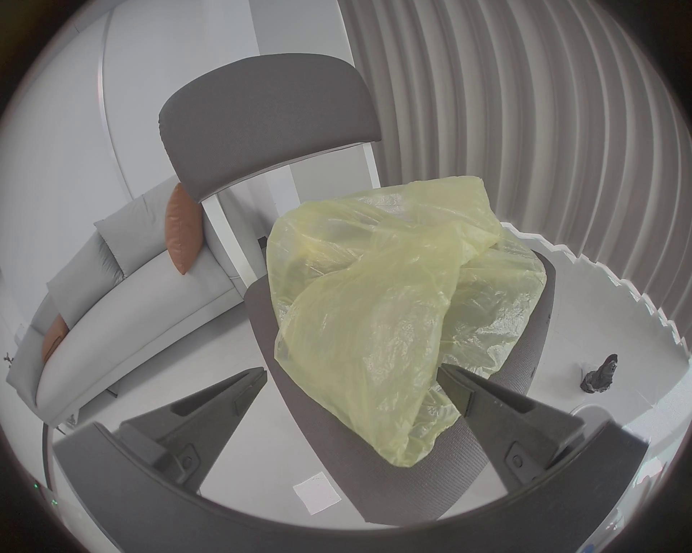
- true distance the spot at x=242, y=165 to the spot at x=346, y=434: 13.3 inches
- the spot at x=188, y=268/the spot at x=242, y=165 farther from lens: the spot at x=188, y=268
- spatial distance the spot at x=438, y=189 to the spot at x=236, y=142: 11.6 inches
